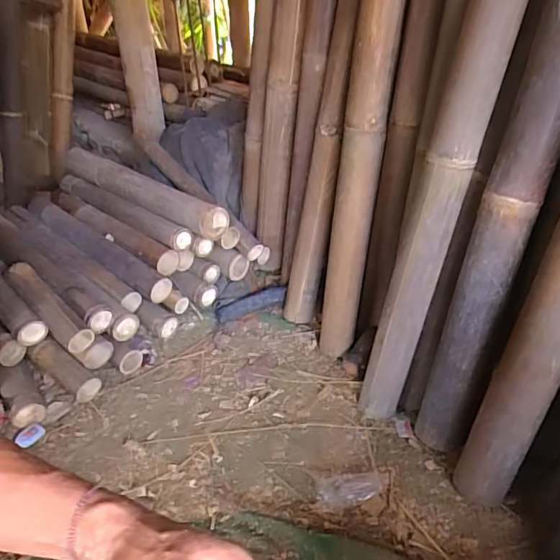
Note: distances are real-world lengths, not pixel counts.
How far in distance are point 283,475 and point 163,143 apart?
0.990m

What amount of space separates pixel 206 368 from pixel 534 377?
2.146 ft

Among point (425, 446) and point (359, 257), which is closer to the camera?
point (425, 446)

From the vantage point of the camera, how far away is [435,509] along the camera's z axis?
797 mm

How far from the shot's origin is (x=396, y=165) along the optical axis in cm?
92.8

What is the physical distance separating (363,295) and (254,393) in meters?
0.314

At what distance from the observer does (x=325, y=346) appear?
3.554 ft

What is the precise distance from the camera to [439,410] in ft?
2.771

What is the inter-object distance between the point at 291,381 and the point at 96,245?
590 mm

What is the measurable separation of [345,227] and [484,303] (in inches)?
14.19

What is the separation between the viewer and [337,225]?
1034 mm

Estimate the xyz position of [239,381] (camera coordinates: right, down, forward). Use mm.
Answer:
(-87, 216, 1030)

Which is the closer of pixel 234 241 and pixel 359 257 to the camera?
pixel 359 257

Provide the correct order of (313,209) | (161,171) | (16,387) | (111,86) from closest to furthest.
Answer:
1. (16,387)
2. (313,209)
3. (161,171)
4. (111,86)

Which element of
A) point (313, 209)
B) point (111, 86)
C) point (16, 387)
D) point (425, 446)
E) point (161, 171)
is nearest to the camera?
point (425, 446)

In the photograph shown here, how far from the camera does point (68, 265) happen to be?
113.0 centimetres

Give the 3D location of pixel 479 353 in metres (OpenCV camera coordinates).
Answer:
(0.320, 0.117, 0.775)

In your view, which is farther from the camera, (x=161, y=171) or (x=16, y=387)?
(x=161, y=171)

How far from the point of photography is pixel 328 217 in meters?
1.095

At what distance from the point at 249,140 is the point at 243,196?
0.160 m

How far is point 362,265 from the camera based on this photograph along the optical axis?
1042 mm

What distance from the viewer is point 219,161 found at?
1354mm

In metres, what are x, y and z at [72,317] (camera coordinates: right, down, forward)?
(-0.402, 0.073, 0.936)
